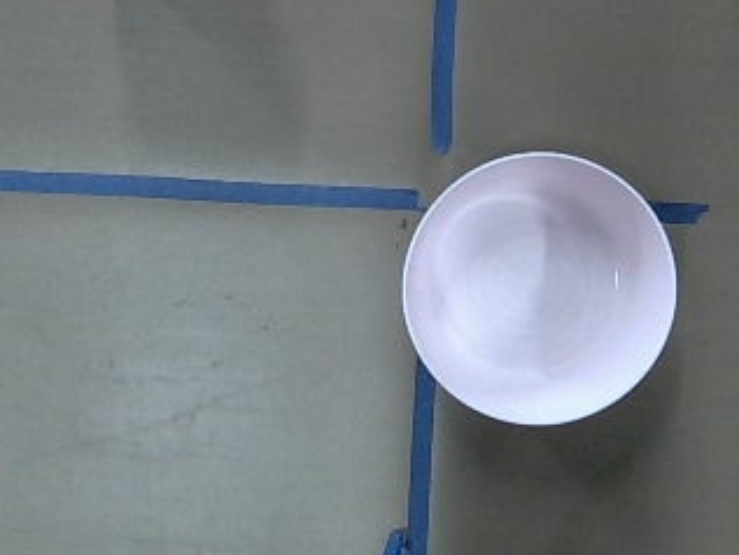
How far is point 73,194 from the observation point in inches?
20.22

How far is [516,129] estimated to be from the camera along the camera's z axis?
19.78 inches

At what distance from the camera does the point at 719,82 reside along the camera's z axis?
19.54 inches

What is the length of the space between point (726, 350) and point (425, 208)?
0.522 ft

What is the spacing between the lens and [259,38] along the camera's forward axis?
1.649ft

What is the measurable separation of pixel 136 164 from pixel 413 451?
0.19m

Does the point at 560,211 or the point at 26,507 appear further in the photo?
the point at 26,507

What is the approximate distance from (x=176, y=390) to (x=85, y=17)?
180mm

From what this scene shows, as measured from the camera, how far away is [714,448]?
51.6 cm

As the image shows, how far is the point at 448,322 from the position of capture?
0.51m

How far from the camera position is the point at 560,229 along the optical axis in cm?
50.2

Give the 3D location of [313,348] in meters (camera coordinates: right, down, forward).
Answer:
(-0.026, 0.034, 0.517)

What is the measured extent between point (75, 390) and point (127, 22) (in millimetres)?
176

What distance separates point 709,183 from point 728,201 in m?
0.01

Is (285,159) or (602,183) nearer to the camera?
(602,183)

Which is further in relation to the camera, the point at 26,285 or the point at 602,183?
the point at 26,285

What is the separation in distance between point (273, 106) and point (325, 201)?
51mm

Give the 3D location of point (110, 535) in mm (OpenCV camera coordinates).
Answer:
(-124, 124, 531)

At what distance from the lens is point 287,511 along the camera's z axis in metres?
0.53

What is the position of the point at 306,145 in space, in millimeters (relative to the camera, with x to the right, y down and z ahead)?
(-30, -62, 507)

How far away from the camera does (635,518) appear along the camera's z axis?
52.1 cm
